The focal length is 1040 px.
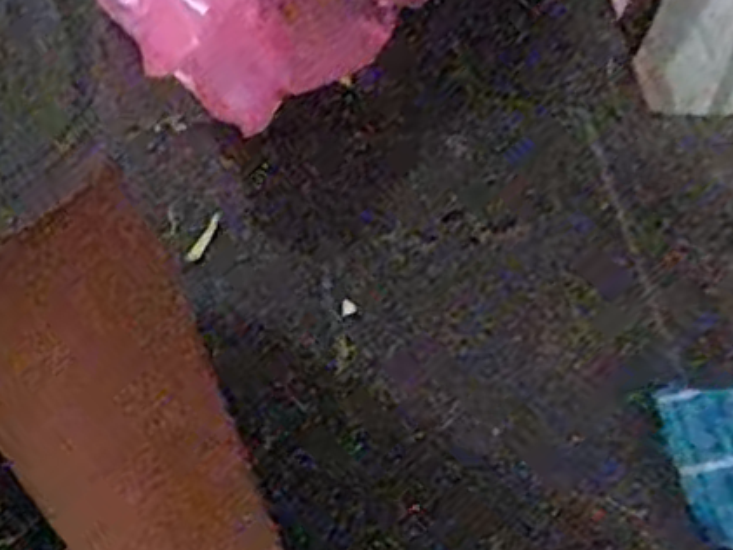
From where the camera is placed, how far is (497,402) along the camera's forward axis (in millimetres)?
496

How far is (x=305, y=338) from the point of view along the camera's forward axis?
50.9 centimetres

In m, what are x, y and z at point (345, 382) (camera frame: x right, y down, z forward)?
(-0.011, 0.052, 0.504)

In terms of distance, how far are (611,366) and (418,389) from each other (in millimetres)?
91

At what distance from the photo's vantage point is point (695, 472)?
18.96 inches

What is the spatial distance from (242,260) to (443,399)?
11.8 cm

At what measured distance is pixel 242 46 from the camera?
51.0cm

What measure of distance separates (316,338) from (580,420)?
0.128 metres

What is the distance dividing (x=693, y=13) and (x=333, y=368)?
0.459 meters

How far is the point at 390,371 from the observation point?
509 mm

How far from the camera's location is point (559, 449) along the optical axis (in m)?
0.488

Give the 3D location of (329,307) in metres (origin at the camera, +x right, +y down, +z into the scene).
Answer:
(-0.019, 0.016, 0.507)

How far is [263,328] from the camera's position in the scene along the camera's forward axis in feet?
1.666

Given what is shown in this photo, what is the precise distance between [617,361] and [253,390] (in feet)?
0.572

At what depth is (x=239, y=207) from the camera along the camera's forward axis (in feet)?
1.705

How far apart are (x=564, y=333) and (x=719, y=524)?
0.109 metres

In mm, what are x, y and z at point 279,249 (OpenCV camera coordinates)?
(-44, -12, 512)

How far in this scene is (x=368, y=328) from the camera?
0.510m
